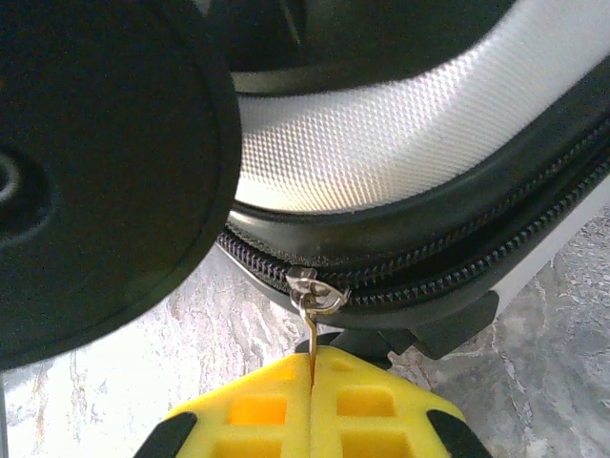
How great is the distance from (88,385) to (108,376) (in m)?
0.02

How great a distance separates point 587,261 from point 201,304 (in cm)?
23.7

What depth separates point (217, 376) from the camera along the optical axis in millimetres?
237

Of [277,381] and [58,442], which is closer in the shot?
[277,381]

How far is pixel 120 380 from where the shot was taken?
0.27 metres

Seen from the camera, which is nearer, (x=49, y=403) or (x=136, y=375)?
(x=136, y=375)

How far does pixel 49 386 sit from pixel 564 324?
14.37 inches

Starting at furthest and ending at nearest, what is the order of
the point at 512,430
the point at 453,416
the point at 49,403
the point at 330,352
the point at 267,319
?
the point at 49,403, the point at 267,319, the point at 512,430, the point at 330,352, the point at 453,416

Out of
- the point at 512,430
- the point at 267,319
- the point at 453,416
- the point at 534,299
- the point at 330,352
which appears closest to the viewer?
the point at 453,416

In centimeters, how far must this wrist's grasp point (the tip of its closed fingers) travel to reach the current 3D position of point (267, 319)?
15.3

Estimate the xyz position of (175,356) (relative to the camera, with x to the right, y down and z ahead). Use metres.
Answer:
(-0.092, 0.089, 0.260)

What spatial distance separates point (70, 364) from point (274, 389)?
1.018 ft

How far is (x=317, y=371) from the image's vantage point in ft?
0.26

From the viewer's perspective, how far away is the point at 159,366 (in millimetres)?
261

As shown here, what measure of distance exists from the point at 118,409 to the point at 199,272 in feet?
0.36

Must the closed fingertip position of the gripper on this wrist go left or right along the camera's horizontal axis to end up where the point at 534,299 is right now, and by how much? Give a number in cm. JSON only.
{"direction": "right", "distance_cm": 11.0}

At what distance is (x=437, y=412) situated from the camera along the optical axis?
62 mm

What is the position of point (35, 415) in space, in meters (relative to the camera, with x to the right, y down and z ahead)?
(-0.214, 0.147, 0.291)

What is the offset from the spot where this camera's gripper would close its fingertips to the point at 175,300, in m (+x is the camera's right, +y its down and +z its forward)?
(-0.103, 0.020, 0.196)

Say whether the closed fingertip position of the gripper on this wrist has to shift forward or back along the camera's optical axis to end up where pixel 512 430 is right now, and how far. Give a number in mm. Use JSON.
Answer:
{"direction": "forward", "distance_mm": 65}

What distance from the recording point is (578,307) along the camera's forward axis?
171 mm

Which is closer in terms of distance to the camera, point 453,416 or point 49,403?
point 453,416

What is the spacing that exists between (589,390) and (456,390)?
0.05m

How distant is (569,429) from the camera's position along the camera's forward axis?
0.494 ft

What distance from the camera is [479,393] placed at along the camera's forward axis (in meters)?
0.17

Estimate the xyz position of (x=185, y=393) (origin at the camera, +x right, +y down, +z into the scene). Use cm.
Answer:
(-7.9, 10.7, 24.1)

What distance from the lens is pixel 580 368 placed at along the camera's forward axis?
15.9 centimetres
